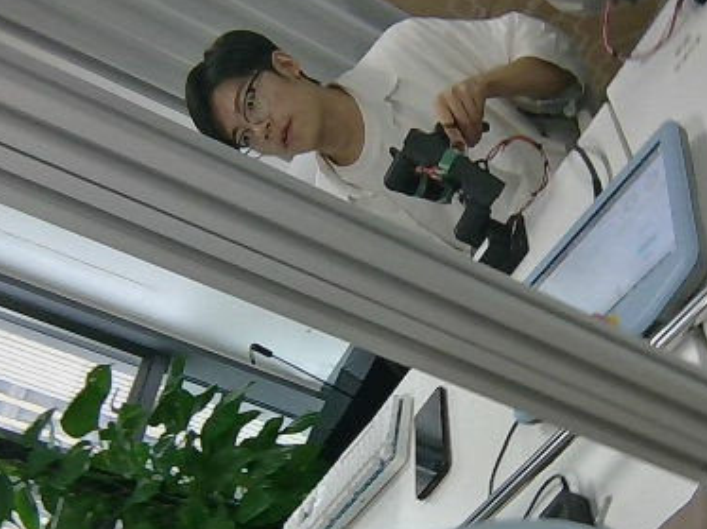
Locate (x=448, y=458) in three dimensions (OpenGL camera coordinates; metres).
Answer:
(0.122, -0.249, -1.113)

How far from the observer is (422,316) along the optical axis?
0.443m

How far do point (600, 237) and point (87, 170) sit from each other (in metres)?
0.641

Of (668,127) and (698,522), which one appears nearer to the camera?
(698,522)

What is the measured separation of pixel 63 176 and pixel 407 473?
0.904m

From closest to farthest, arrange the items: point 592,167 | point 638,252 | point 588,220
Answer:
point 638,252, point 588,220, point 592,167

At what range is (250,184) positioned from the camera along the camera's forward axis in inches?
16.26

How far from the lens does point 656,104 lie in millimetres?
986

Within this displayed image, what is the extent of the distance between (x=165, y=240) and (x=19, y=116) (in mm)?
80

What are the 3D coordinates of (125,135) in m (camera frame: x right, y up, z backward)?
(-0.098, 0.056, -0.399)

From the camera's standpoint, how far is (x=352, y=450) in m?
1.411

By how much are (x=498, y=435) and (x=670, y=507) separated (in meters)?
0.346

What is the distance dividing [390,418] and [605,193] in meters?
0.531

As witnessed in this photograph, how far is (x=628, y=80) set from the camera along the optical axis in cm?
108.4

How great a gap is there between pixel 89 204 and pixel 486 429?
72.9cm

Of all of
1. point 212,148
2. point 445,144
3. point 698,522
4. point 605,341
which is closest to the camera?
point 212,148

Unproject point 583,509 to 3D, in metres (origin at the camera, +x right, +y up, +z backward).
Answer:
(0.209, -0.223, -0.774)

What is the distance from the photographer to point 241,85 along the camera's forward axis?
4.759 ft

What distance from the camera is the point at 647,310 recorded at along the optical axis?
0.775 meters

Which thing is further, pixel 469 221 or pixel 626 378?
pixel 469 221

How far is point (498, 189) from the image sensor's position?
3.799 ft

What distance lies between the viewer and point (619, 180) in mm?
925

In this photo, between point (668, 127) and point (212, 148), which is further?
point (668, 127)
